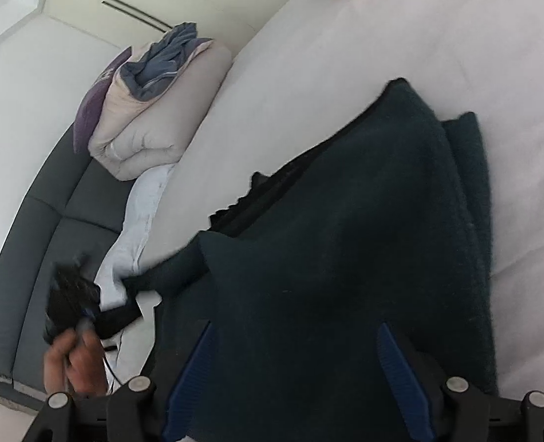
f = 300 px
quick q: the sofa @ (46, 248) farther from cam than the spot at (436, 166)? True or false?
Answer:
true
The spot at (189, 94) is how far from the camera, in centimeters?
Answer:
approx. 115.5 cm
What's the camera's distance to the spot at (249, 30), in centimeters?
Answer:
approx. 198.2 cm
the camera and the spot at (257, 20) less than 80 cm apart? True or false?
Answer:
false
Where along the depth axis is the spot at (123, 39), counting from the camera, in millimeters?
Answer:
approx. 1999 mm
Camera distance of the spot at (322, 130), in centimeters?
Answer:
approx. 31.6 cm
